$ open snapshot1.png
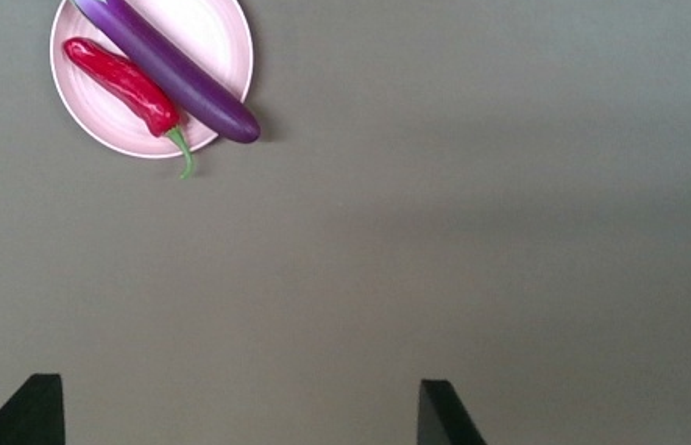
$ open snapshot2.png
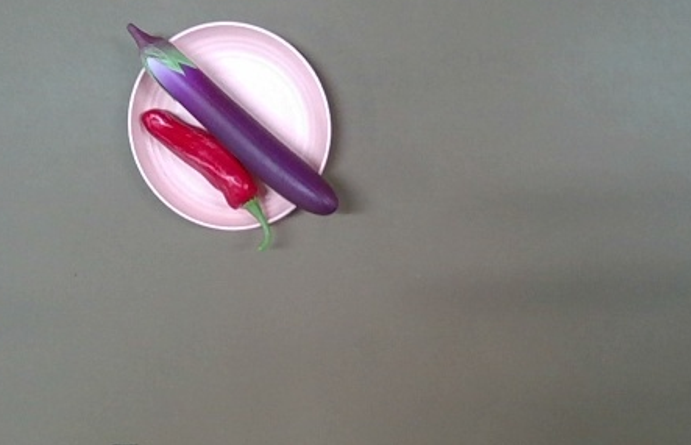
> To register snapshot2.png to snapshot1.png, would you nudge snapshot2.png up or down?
Up.
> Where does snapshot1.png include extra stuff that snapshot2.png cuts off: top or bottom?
Bottom.
